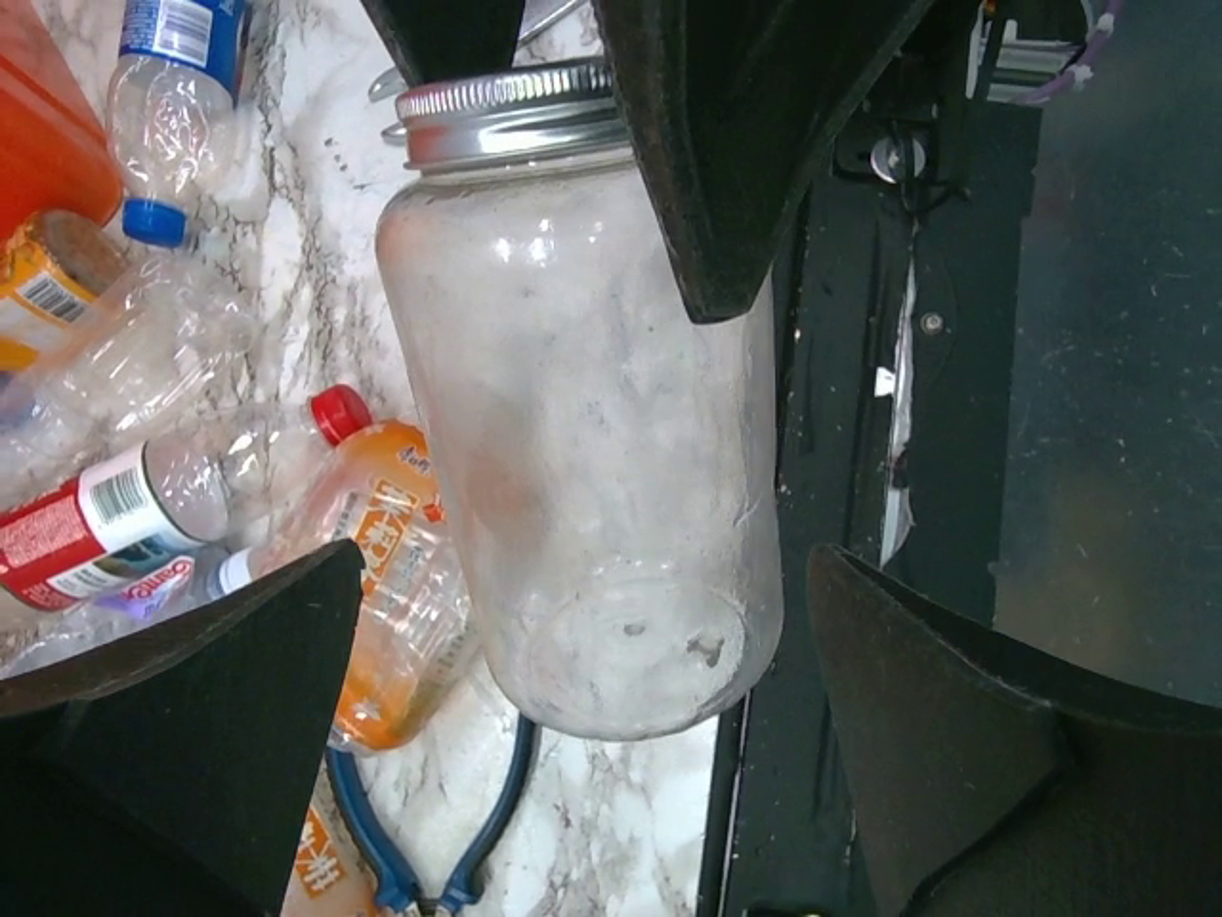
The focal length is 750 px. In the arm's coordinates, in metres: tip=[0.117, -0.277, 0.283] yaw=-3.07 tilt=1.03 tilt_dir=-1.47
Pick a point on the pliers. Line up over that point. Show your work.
Pliers: pixel (392, 864)
Going straight down, the gripper lands at: (583, 562)
Gap right in the picture ≈ -0.129 m
Gap up in the picture ≈ -0.150 m
Picture right, in the arm's axes = (cos(yaw), sin(yaw)) = (cos(-3.07), sin(-3.07)) = (-0.997, -0.072)
Picture up, in the arm's axes = (-sin(yaw), cos(yaw)) = (0.072, -0.997)
Move = gap right × picture right + gap up × picture up = -0.129 × (-0.997, -0.072) + (-0.150) × (0.072, -0.997) = (0.118, 0.159) m
Target = tip + move = (0.117, -0.277) + (0.118, 0.159) = (0.235, -0.118) m
Length of the move = √(0.118² + 0.159²) = 0.198 m
Lined up already (within 0.02 m)? 0.198 ≥ 0.02, so no
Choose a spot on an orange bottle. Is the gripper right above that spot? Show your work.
Orange bottle: pixel (58, 167)
Going straight down, the gripper lands at: (583, 562)
Gap right in the picture ≈ -0.317 m
Gap up in the picture ≈ 0.225 m
Picture right, in the arm's axes = (cos(yaw), sin(yaw)) = (cos(-3.07), sin(-3.07)) = (-0.997, -0.072)
Picture up, in the arm's axes = (-sin(yaw), cos(yaw)) = (0.072, -0.997)
Move = gap right × picture right + gap up × picture up = -0.317 × (-0.997, -0.072) + 0.225 × (0.072, -0.997) = (0.332, -0.202) m
Target = tip + move = (0.117, -0.277) + (0.332, -0.202) = (0.449, -0.479) m
Length of the move = √(0.332² + (-0.202)²) = 0.389 m
Lined up (within 0.02 m)? 0.389 ≥ 0.02, so no
